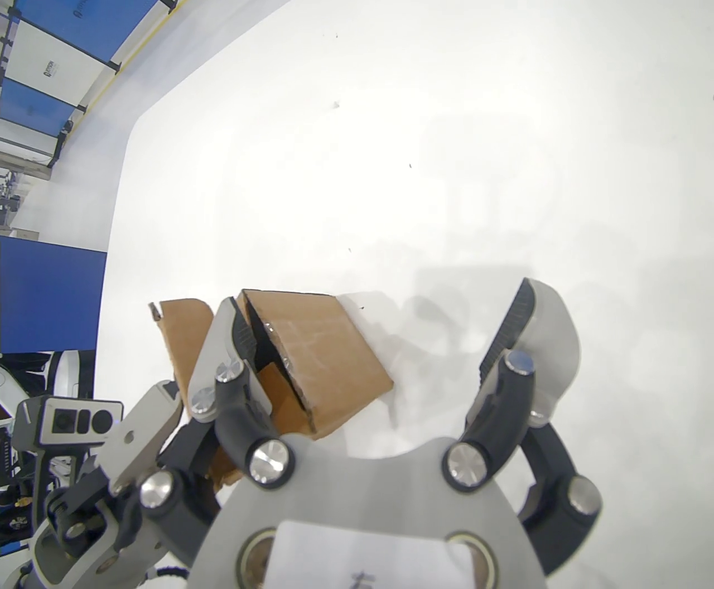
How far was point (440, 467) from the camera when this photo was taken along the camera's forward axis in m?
0.057

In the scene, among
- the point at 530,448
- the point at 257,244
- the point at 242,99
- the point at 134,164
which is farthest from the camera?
the point at 134,164

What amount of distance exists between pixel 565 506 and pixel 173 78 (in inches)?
122.92

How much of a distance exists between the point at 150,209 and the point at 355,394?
45.8cm

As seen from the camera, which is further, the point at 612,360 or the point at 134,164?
the point at 134,164

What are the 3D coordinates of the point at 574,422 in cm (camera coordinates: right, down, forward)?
(10.5, 6.8, 13.3)

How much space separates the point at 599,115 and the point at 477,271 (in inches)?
4.27

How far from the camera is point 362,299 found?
0.655 feet

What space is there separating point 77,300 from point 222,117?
112.7 cm

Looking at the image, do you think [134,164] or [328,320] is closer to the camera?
[328,320]

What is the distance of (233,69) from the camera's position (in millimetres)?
336

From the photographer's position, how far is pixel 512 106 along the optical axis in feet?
0.545

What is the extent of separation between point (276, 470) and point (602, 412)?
0.506ft

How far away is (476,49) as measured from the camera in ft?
0.596

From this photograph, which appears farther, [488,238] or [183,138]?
[183,138]

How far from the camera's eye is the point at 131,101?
2460 mm

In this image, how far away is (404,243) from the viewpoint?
7.46 inches

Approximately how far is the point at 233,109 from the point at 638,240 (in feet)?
1.337

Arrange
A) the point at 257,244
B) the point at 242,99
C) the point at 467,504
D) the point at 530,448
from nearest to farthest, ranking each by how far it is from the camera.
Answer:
1. the point at 467,504
2. the point at 530,448
3. the point at 257,244
4. the point at 242,99

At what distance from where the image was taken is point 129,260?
420mm

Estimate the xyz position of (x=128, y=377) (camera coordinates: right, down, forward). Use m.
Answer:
(-0.350, 0.133, 0.374)

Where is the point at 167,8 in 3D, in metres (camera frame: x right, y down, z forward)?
(-2.043, -2.845, 2.406)

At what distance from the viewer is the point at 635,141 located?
0.134m
